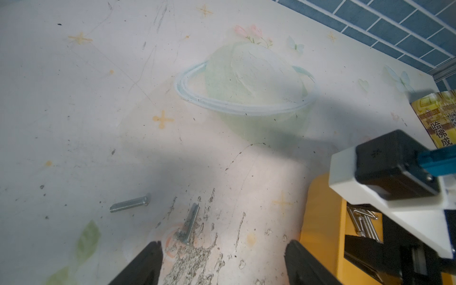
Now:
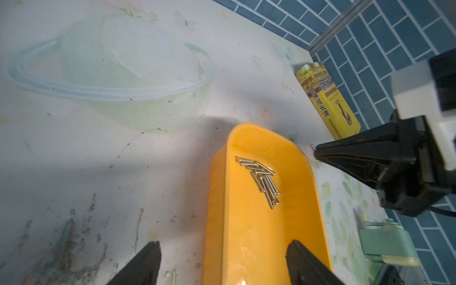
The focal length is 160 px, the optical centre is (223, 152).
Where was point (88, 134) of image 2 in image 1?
[215, 138]
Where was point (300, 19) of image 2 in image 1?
[428, 38]
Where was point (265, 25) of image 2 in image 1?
[375, 45]
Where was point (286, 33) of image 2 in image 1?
[401, 54]
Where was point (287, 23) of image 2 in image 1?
[407, 43]
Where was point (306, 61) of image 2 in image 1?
[427, 88]
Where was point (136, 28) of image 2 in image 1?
[255, 53]
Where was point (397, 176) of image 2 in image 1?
out of view
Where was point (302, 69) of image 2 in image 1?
[425, 99]
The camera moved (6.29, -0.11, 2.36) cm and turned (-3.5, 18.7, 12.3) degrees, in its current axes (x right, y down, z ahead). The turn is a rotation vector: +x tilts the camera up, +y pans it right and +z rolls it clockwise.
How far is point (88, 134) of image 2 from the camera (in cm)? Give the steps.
Same point in image 1: (215, 138)
Lens distortion: small
Without the rotation = (215, 138) rotated by (3.5, -18.7, -12.3) degrees = (156, 135)
Parallax in x = 156 − 88 = 68 px
Pixels from centre = 156 − 223 = -67 px
Depth = (focal length × move right − pixels from centre × move ahead) / parallax = (160 × 6.29 − (-67) × 2.36) / 68 = (1006.4 − (-158.12)) / 68 = 1164.52 / 68 = 17.1 cm
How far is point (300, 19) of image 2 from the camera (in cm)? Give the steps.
Same point in image 1: (428, 38)
Lens distortion: small, but non-square pixels can throw off triangulation
Estimated depth ≈ 56.6 cm
